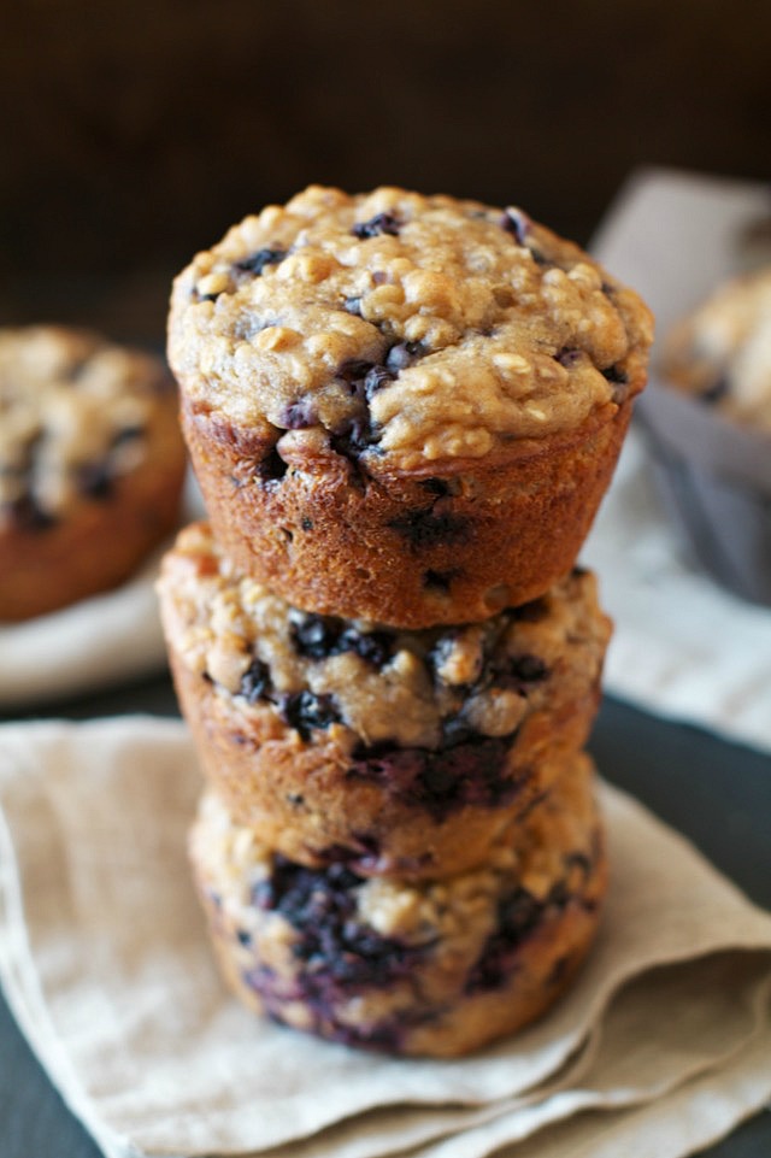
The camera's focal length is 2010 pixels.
In this image, the depth of the stack of muffin at [394, 609] is roughly 12 inches.
At its longest, the stack of muffin at [394, 609] measures roughly 5 inches.
Of the muffin at [404, 399] and the bottom muffin at [407, 930], the one sitting further away is the bottom muffin.
The middle muffin at [376, 715] has a depth from the camera of 12 inches.
The muffin at [404, 399] is roughly 3 inches across.
From the image, the width of the stack of muffin at [394, 609] is estimated at 3 inches.
